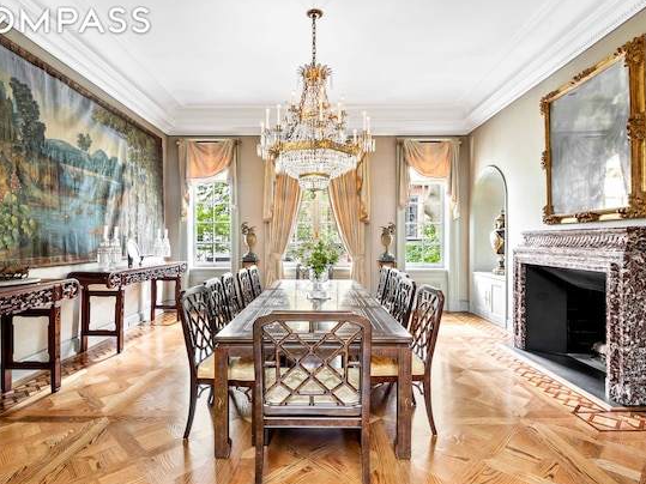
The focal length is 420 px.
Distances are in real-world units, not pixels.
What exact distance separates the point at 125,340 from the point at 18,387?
162 cm

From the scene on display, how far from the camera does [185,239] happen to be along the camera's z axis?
717cm

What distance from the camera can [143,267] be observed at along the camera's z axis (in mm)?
5027

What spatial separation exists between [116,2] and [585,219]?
4778 millimetres

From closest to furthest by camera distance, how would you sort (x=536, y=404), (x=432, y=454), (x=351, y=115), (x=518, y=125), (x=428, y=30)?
(x=432, y=454)
(x=536, y=404)
(x=428, y=30)
(x=518, y=125)
(x=351, y=115)

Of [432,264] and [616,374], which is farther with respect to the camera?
[432,264]

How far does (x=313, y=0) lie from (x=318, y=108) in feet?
3.04

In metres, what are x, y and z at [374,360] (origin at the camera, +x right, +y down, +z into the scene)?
(0.33, 0.75, 2.66)

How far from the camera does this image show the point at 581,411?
3074 millimetres

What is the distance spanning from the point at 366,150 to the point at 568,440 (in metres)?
2.89

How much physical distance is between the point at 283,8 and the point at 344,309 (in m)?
2.86

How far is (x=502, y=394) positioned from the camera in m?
3.39

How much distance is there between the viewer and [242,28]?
13.8ft

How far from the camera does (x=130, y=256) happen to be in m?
4.99

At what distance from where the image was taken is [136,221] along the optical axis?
588cm

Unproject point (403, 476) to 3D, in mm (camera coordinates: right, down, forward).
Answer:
(422, 1232, 2201)

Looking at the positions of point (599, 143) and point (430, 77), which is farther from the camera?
point (430, 77)

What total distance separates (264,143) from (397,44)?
1.97m

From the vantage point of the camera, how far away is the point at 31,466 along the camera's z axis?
7.47 feet

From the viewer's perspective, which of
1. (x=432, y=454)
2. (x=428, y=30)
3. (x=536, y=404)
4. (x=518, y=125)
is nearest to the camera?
(x=432, y=454)

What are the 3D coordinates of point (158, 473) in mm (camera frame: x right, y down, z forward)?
(-871, 1229, 2206)

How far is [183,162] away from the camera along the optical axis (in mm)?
7062

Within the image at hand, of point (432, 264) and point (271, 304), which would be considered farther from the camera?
point (432, 264)
